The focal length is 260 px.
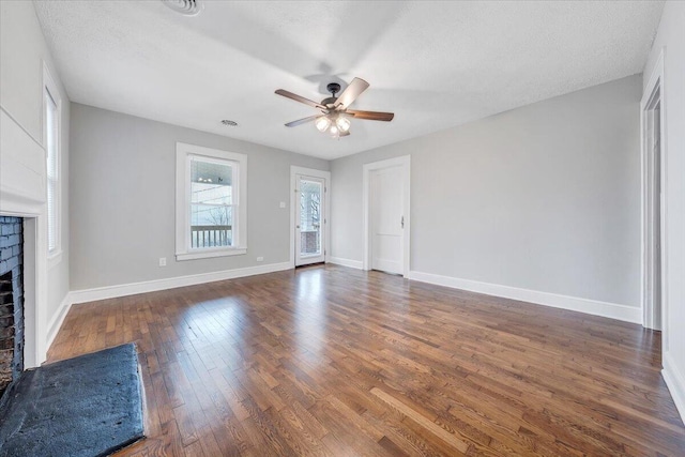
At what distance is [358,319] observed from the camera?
2.83m

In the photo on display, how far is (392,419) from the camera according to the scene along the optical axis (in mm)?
1415

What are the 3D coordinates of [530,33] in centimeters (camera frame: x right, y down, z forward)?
(147, -152, 205)

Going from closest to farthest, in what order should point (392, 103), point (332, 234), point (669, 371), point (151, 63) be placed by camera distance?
point (669, 371) → point (151, 63) → point (392, 103) → point (332, 234)

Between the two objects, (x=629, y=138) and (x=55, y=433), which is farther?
(x=629, y=138)

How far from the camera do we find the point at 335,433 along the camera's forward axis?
4.33 ft

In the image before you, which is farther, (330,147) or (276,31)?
(330,147)

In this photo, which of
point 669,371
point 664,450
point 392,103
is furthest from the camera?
point 392,103

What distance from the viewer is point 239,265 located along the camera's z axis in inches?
189

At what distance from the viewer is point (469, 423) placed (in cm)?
139

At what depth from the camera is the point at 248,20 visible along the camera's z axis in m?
1.92

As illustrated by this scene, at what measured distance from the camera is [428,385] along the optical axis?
170 cm

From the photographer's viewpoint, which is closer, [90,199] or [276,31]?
[276,31]

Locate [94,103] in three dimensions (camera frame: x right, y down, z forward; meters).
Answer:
(-3.12, -1.58, 3.31)

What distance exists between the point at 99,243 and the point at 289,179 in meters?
3.18

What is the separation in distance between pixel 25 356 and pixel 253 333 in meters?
1.52

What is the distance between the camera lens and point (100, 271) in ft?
11.4

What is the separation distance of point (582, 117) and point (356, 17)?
282 cm

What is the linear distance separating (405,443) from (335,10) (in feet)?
8.58

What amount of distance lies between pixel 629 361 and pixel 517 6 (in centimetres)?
270

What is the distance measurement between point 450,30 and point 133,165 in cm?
418

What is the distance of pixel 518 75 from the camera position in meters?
2.65

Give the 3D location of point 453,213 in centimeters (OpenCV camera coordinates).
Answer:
(174, -23, 411)
